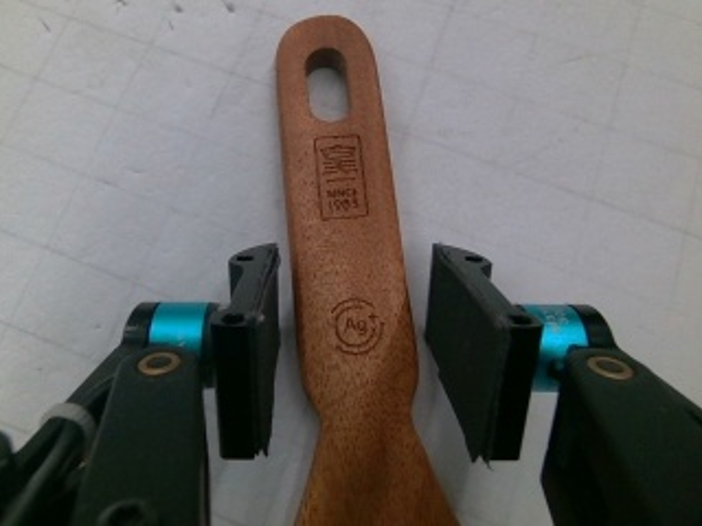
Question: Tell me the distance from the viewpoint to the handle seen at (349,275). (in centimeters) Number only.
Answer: 10.5

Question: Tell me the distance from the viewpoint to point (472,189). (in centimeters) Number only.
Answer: 12.0

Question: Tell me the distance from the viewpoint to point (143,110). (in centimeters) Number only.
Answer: 11.7

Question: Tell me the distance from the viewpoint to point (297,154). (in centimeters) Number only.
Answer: 11.0

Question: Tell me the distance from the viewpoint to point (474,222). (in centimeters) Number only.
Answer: 11.9

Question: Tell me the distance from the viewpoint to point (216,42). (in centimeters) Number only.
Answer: 12.3

